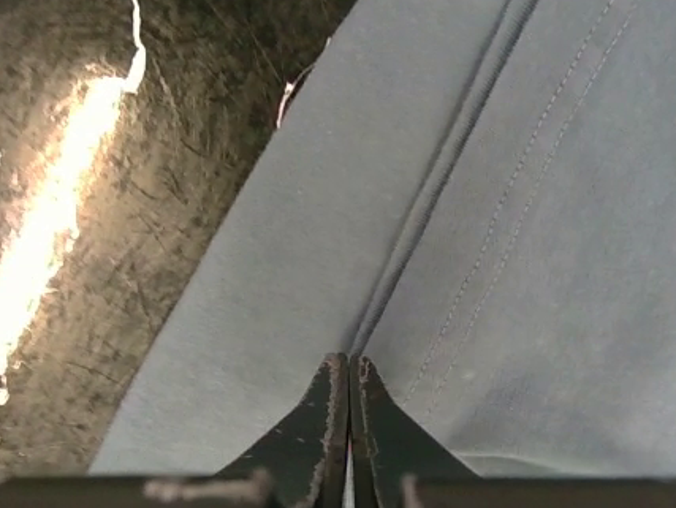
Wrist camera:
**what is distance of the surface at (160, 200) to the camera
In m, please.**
0.149 m

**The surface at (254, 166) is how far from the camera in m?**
0.147 m

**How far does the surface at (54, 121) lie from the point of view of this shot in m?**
0.143 m

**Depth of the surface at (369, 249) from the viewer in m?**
0.148 m

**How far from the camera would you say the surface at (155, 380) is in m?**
0.157 m

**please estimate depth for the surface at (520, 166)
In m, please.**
0.142 m

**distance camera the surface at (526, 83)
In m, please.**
0.137 m

